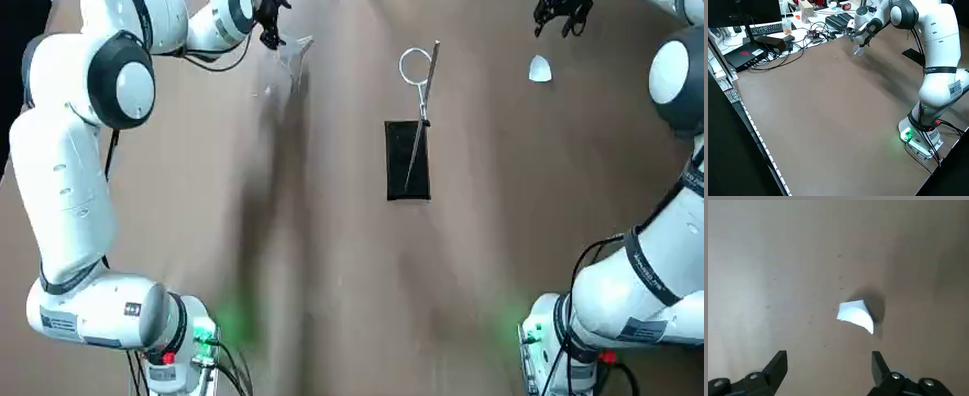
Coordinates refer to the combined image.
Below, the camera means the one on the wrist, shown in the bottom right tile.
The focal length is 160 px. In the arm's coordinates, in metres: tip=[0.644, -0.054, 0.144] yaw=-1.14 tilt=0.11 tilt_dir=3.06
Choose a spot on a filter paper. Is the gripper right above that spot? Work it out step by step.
Filter paper: at (856, 315)
Spot straight below the gripper: (838, 312)
Gap right in the picture ≈ 0.034 m
Gap up in the picture ≈ -0.001 m
Picture right, in the arm's axes = (cos(yaw), sin(yaw)) = (cos(-1.14), sin(-1.14)) = (0.418, -0.909)
Picture up, in the arm's axes = (-sin(yaw), cos(yaw)) = (0.909, 0.418)
Move = gap right * picture right + gap up * picture up = 0.034 * (0.418, -0.909) + (-0.001) * (0.909, 0.418) = (0.013, -0.031) m
New position = tip + move = (0.644, -0.054) + (0.013, -0.031) = (0.657, -0.085) m
Length of the move = sqrt(0.013^2 + (-0.031)^2) = 0.034 m
Lined up (within 0.02 m)? 0.034 >= 0.02, so no
